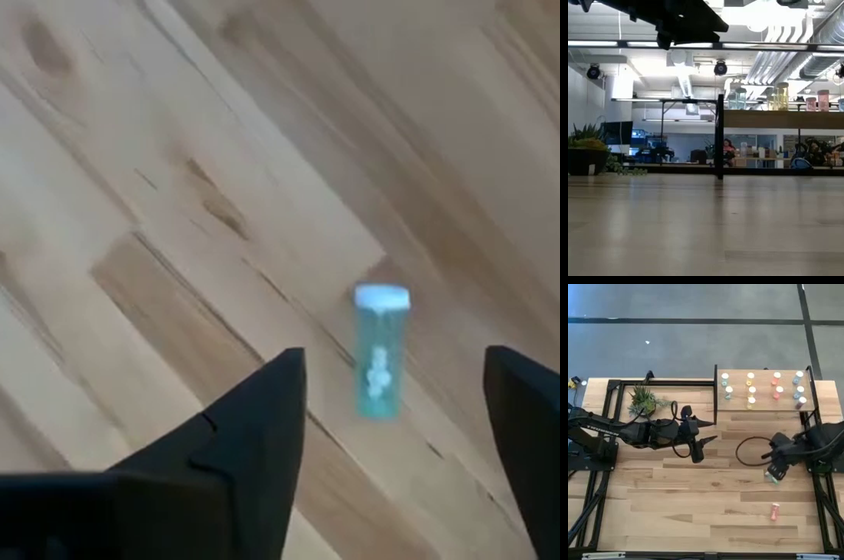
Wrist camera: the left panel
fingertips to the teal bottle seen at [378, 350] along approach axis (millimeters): 144
